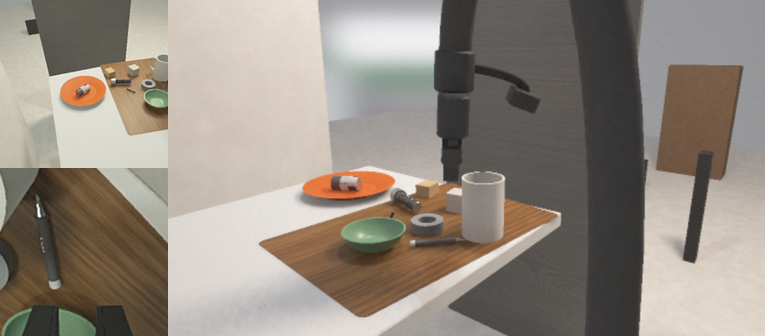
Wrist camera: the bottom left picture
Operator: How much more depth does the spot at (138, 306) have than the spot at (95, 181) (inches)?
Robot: About 2.5 inches.
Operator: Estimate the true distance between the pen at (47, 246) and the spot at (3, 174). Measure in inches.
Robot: About 4.8 inches.
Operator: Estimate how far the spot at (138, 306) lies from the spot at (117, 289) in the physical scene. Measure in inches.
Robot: About 1.2 inches.
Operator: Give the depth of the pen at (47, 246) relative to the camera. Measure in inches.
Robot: About 9.7 inches.
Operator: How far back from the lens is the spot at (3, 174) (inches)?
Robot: About 5.1 inches.
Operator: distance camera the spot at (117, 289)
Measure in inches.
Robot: About 11.0 inches.
